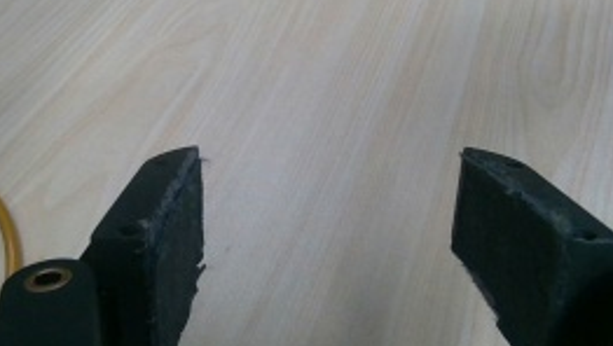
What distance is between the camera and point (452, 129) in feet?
0.707

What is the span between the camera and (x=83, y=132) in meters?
0.226

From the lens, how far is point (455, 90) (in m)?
0.228

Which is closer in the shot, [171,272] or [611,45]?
[171,272]

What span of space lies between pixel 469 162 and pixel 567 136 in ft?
0.432

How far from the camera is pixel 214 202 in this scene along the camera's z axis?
0.200 metres

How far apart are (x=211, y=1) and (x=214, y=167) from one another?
0.116 meters

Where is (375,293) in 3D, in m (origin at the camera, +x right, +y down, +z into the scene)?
(0.023, 0.041, 0.176)

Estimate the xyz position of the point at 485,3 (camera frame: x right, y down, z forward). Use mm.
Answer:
(92, -88, 262)

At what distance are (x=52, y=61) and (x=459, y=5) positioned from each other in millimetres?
213

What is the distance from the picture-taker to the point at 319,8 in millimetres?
268

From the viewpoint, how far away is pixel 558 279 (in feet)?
0.249

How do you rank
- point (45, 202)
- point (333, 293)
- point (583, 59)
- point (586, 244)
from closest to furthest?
point (586, 244) → point (333, 293) → point (45, 202) → point (583, 59)

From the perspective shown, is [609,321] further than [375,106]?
No

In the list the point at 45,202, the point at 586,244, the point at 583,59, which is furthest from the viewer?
the point at 583,59

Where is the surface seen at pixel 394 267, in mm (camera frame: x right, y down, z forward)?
(30, 33, 181)

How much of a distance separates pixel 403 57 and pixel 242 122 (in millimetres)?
84

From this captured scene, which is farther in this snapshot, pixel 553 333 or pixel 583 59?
pixel 583 59

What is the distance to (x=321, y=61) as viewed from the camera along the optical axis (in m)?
0.244

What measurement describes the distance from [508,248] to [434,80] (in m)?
0.155

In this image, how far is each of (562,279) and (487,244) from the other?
0.067ft

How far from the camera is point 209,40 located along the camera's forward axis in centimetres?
25.8

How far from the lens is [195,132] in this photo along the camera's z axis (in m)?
0.222
